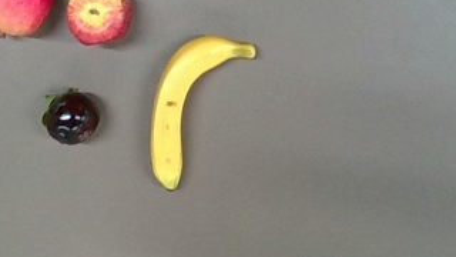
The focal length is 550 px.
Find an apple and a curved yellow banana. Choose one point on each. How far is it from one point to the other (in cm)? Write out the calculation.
Apple: at (100, 9), depth ~ 57.9 cm
Curved yellow banana: at (204, 52), depth ~ 60.7 cm
Offset across the image ~ 11.8 cm
Depth offset = 60.7 - 57.9 = 2.8 cm
Straight-line distance = sqrt(offset across the image**2 + depth offset**2) = sqrt(11.8**2 + 2.8**2) = 12.1 cm
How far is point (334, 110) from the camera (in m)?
0.635
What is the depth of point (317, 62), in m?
0.629
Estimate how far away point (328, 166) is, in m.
0.644
